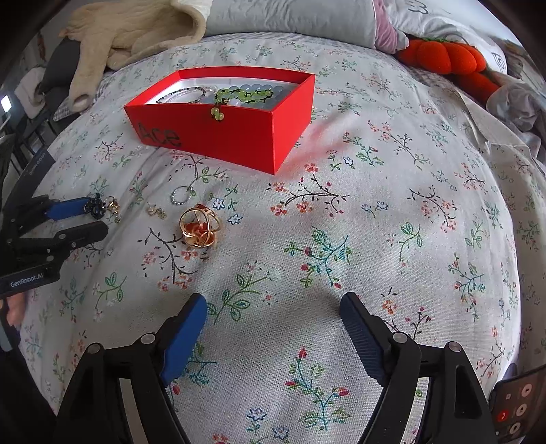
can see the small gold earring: Yep
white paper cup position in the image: Not in view
